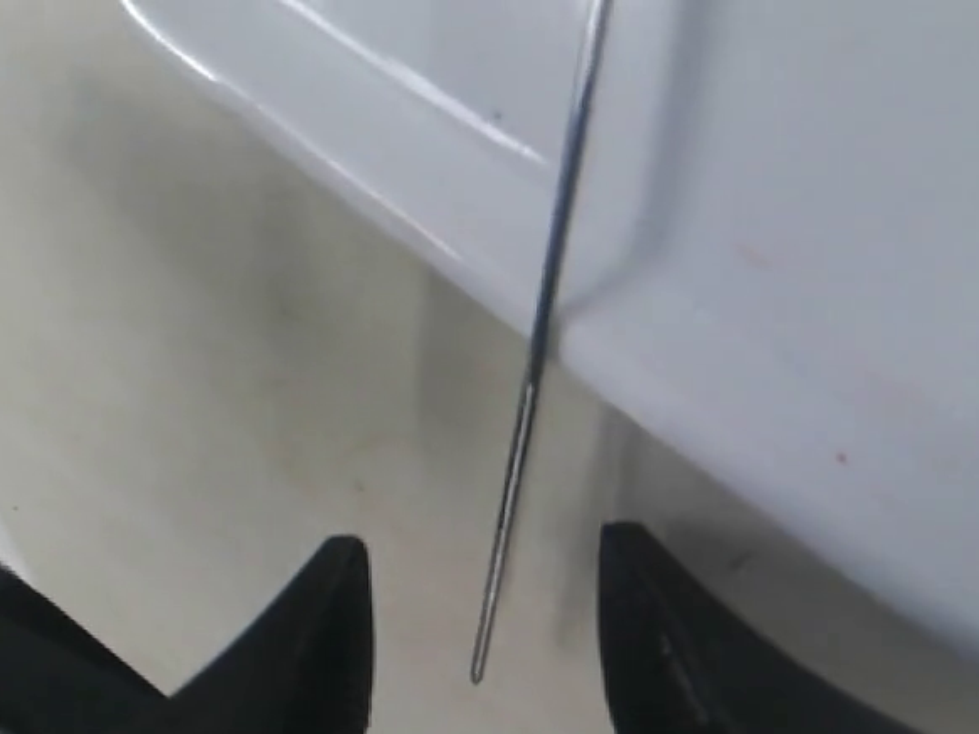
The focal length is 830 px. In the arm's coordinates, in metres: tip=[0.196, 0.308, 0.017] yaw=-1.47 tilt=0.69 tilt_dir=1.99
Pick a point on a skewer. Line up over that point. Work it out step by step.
Skewer: pixel (529, 388)
Where the gripper would land: (562, 526)
Offset right in the image ≈ -0.009 m
Offset up in the image ≈ 0.023 m
Image right, in the arm's axes = (cos(yaw), sin(yaw)) = (cos(-1.47), sin(-1.47)) = (0.101, -0.995)
Image up, in the arm's axes = (-sin(yaw), cos(yaw)) = (0.995, 0.101)
Move = offset right · image right + offset up · image up = -0.009 · (0.101, -0.995) + 0.023 · (0.995, 0.101) = (0.022, 0.011) m
New position = tip + move = (0.196, 0.308) + (0.022, 0.011) = (0.218, 0.319) m
Distance to move = √(0.022² + 0.011²) = 0.025 m
Already lined up (within 0.02 m)? 0.025 ≥ 0.02, so no
